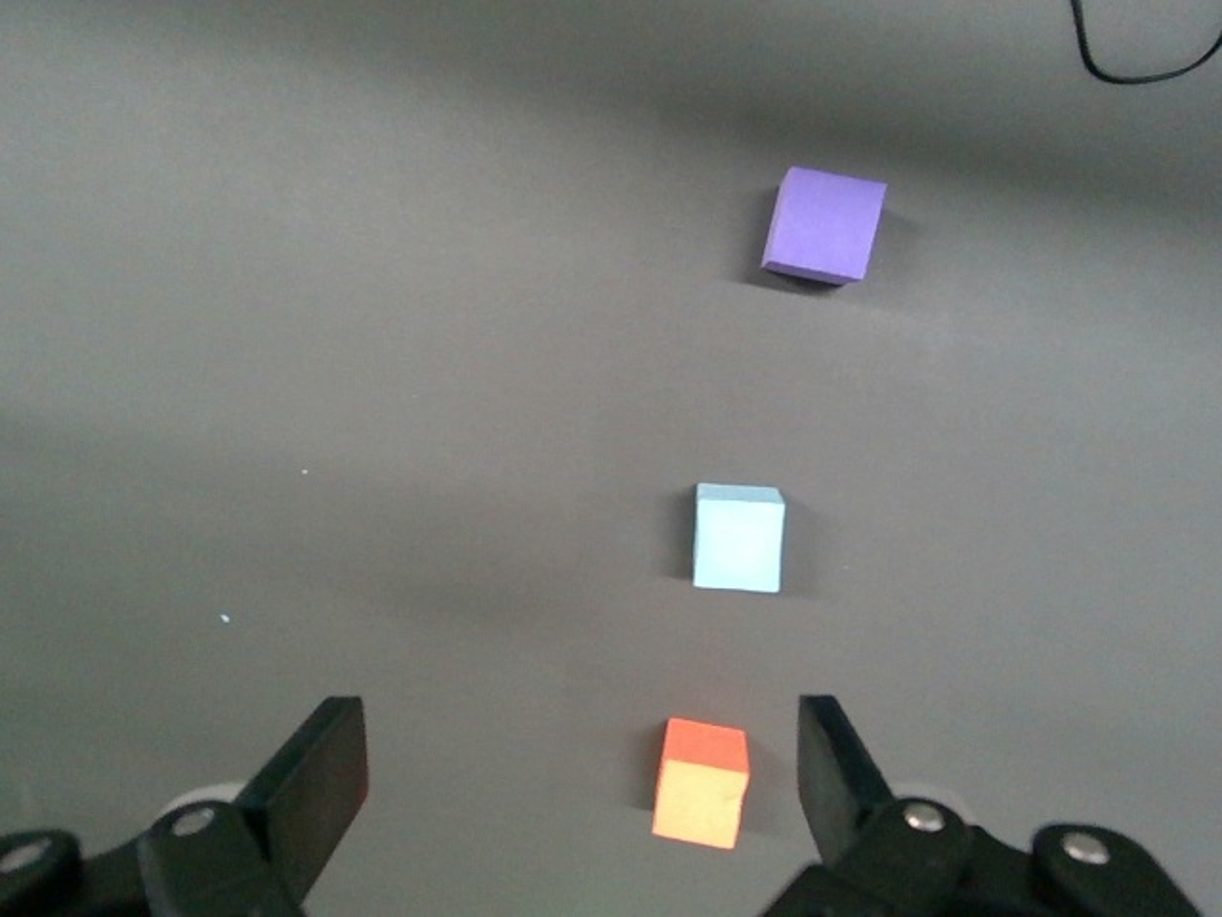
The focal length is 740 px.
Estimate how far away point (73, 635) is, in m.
0.63
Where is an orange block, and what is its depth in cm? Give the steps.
Location: (707, 772)
Edges: (692, 841), (712, 724)
Apparent size = sqrt((712 - 692)^2 + (841 - 724)^2) = 119 px
True size: about 8.4 cm
Depth = focal length * true size / apparent size = 740 * 8.4 / 119 = 52.2 cm
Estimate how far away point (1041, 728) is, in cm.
56.0
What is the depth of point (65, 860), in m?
0.10
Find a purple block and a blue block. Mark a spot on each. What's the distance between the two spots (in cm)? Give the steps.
Purple block: pixel (825, 218), depth: about 46.7 cm
Blue block: pixel (739, 520), depth: about 49.5 cm
Difference across the image: about 20.0 cm
Depth difference = 49.5 - 46.7 = 2.8 cm
Distance = sqrt(difference across the image^2 + depth difference^2) = sqrt(20.0^2 + 2.8^2) = 20.2 cm
